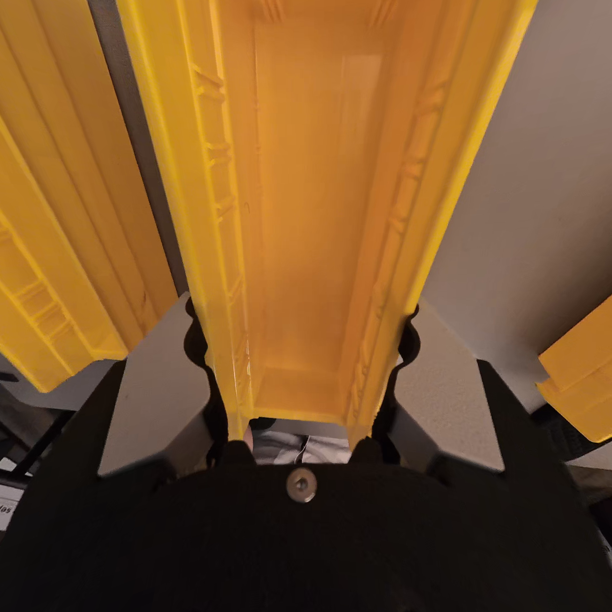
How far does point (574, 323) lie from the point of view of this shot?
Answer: Roughly 278 millimeters
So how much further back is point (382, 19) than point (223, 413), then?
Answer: Roughly 51 millimeters
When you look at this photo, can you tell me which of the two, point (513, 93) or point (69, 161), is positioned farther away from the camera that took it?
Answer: Point (513, 93)
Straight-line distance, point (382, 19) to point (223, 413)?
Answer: Roughly 195 millimeters
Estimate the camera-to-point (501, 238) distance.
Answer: Roughly 227 millimeters
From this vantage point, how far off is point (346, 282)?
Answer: Roughly 219 millimeters
